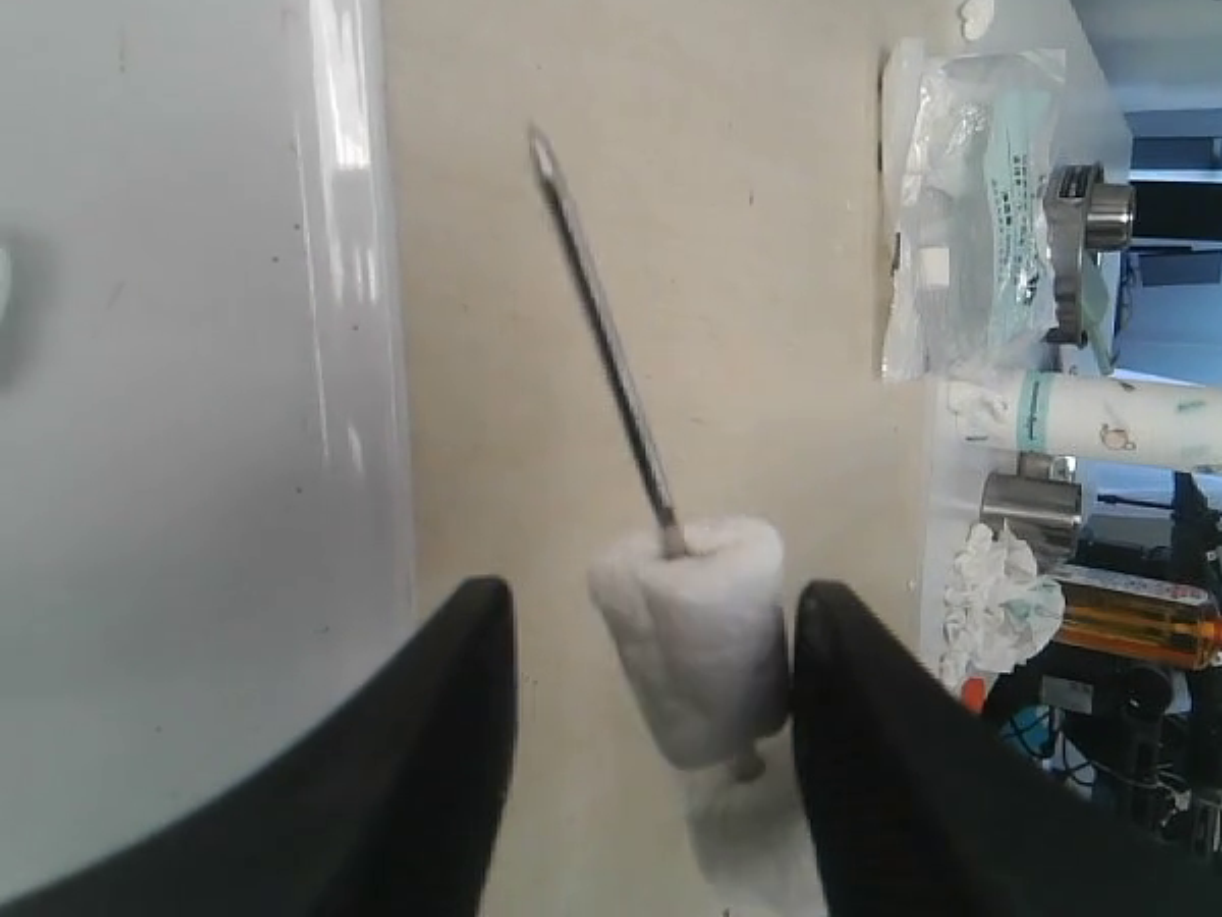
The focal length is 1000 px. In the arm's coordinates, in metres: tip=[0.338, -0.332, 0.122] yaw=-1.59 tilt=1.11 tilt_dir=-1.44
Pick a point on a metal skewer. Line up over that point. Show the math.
Metal skewer: pixel (554, 188)
Where the gripper would land: (662, 649)
Gap right in the image ≈ 0.165 m (measured parallel to the ground, though from here the point appears left of the landing spot)
Gap up in the image ≈ 0.047 m
Image right, in the arm's axes = (cos(yaw), sin(yaw)) = (cos(-1.59), sin(-1.59)) = (-0.019, -1.000)
Image up, in the arm's axes = (-sin(yaw), cos(yaw)) = (1.000, -0.019)
Move = gap right × image right + gap up × image up = 0.165 × (-0.019, -1.000) + 0.047 × (1.000, -0.019) = (0.044, -0.166) m
Goal = tip + move = (0.338, -0.332) + (0.044, -0.166) = (0.382, -0.498) m
Length of the move = √(0.044² + (-0.166)²) = 0.172 m
Lined up before moving (within 0.02 m)? 0.172 ≥ 0.02, so no
